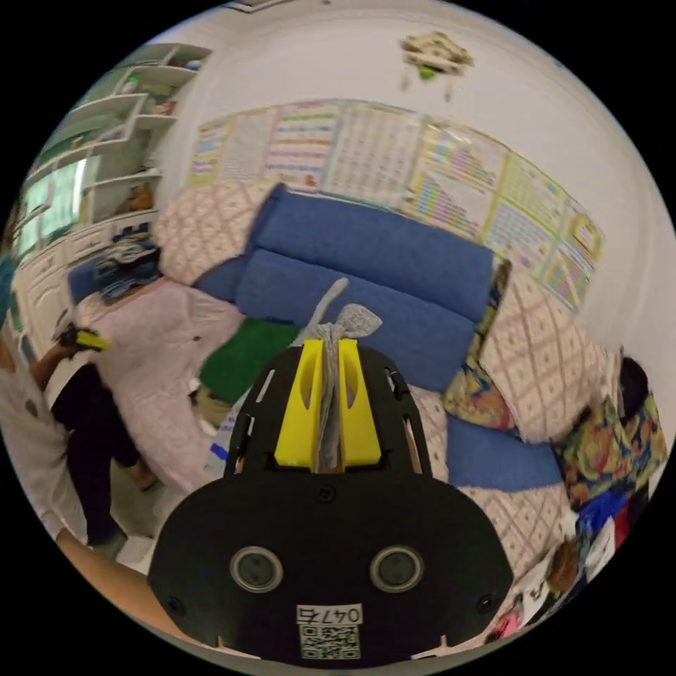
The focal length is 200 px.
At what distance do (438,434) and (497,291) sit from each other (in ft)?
1.944

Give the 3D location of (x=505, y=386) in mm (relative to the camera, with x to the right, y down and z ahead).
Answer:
(676, 171, 652)

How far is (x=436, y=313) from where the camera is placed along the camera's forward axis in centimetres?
65.8

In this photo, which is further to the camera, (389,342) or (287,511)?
(389,342)

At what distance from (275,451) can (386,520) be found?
0.138 ft

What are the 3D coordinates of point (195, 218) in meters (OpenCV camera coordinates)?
(-0.751, -0.644, 0.733)

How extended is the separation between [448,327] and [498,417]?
0.494 meters

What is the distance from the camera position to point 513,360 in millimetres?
632

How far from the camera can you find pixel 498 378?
0.656 metres

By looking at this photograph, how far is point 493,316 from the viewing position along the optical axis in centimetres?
63.3

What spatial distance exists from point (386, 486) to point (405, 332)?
0.677 metres

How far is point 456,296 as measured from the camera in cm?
62.9

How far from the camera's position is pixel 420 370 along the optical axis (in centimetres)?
72.9

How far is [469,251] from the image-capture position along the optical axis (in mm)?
567

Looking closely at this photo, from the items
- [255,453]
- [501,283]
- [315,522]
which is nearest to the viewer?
[315,522]

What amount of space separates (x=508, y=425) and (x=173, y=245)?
1.963 m

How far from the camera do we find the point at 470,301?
62.5 centimetres

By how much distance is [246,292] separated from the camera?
28.74 inches

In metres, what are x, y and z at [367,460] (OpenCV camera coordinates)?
(0.009, 0.039, 0.061)

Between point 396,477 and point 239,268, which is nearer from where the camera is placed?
point 396,477

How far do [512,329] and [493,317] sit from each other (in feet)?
0.334

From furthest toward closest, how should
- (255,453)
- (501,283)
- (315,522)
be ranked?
(501,283), (255,453), (315,522)
